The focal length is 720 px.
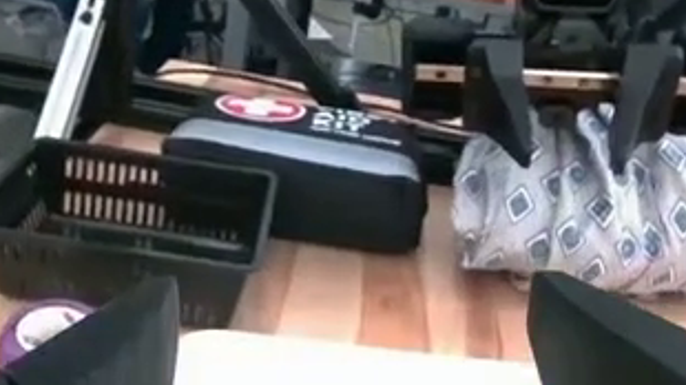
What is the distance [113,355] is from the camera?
7.6 cm

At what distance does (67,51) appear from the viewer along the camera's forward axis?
538 mm

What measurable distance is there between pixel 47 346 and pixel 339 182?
38.8 cm

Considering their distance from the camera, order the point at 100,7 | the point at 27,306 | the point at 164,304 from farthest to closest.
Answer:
the point at 100,7 → the point at 27,306 → the point at 164,304

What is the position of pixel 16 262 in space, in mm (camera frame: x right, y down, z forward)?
(-171, 36, 365)

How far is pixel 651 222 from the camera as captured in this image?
17.43 inches

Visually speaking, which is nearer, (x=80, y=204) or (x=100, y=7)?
(x=80, y=204)

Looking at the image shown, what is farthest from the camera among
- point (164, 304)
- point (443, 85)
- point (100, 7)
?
point (100, 7)

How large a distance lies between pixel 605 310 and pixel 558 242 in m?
0.354

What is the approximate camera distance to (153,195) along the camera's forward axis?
1.491 ft

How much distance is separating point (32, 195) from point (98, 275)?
97 millimetres

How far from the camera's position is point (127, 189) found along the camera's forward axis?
1.487 ft

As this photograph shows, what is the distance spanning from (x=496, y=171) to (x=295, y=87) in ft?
1.089

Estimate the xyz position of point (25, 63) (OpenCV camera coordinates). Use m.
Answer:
(-0.292, -0.119, 0.642)

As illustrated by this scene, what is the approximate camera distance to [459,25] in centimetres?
41.7

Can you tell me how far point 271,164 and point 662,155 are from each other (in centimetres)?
24.6

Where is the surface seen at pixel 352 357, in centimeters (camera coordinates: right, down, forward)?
(0.3, 6.4, 27.8)

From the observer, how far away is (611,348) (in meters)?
0.085

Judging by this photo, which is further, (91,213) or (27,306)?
(91,213)

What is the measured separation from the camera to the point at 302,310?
424mm

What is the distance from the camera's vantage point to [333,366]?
278mm

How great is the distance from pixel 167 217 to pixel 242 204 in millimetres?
51

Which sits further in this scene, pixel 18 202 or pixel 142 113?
pixel 142 113
